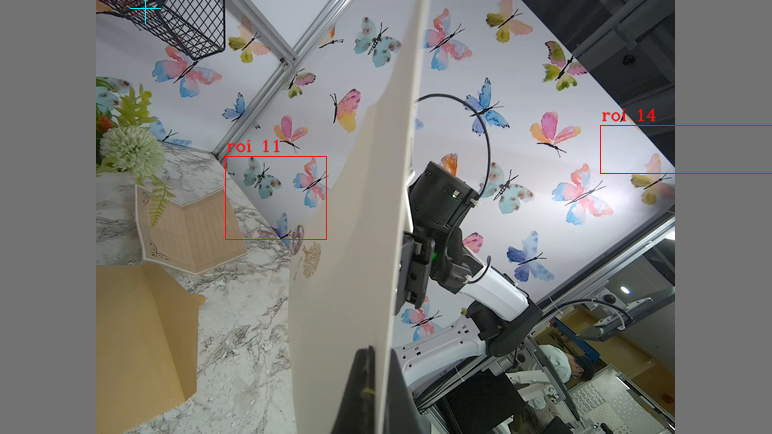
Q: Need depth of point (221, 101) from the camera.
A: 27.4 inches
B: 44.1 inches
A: A
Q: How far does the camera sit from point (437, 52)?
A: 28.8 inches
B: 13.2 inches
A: A
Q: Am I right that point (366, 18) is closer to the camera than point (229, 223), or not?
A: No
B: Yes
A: A
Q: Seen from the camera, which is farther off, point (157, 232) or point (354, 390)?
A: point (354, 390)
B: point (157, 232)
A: B
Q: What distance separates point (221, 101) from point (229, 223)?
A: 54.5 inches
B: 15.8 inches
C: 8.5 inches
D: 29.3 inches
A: B
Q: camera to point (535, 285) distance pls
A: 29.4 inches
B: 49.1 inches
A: A
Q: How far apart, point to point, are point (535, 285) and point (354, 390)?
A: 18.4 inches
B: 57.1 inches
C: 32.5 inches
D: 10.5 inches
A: C
